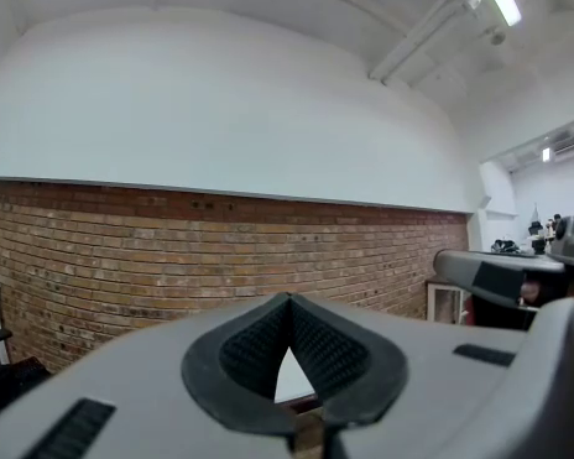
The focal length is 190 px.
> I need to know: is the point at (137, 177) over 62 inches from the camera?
No.
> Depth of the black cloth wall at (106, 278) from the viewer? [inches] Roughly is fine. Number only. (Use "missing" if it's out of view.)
missing
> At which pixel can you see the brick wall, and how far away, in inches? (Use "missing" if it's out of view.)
(140, 245), 33 inches
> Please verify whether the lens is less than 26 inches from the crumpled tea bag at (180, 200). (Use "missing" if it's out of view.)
missing
